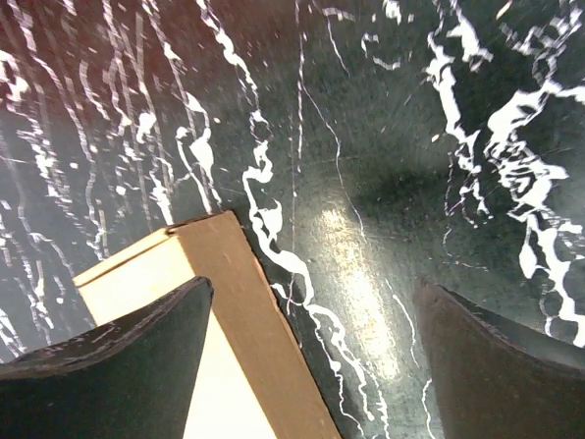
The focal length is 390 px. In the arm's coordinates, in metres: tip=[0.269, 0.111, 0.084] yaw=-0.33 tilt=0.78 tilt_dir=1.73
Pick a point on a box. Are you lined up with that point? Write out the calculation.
Box: at (258, 416)
Going straight down, the gripper lands at: (368, 251)
Error right in the image ≈ -0.045 m
Error up in the image ≈ -0.083 m
Image right, in the arm's axes = (cos(yaw), sin(yaw)) = (cos(-0.33), sin(-0.33)) = (0.946, -0.324)
Image up, in the arm's axes = (-sin(yaw), cos(yaw)) = (0.324, 0.946)
Move = error right × image right + error up × image up = -0.045 × (0.946, -0.324) + (-0.083) × (0.324, 0.946) = (-0.069, -0.064) m
New position = tip + move = (0.269, 0.111) + (-0.069, -0.064) = (0.200, 0.047) m
Length of the move = √((-0.069)² + (-0.064)²) = 0.094 m
Lined up (within 0.02 m)? 0.094 ≥ 0.02, so no
